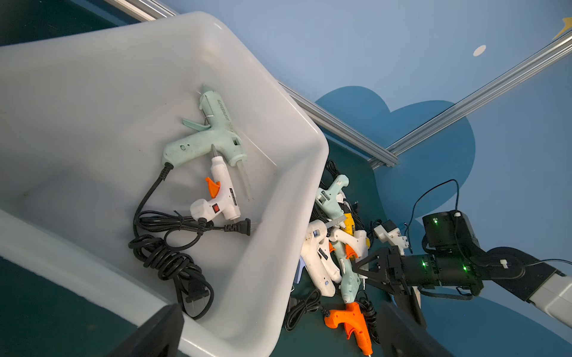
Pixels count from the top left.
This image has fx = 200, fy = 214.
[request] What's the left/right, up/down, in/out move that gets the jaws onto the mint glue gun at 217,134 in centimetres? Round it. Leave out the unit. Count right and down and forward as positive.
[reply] (-11, -2, +28)
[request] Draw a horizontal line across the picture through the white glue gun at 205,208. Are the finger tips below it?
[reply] yes
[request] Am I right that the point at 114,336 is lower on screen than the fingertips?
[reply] yes
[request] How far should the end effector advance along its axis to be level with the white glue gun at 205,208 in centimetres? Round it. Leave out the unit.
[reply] 15
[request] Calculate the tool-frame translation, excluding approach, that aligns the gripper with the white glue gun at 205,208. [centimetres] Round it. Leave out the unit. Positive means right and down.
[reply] (-10, +4)
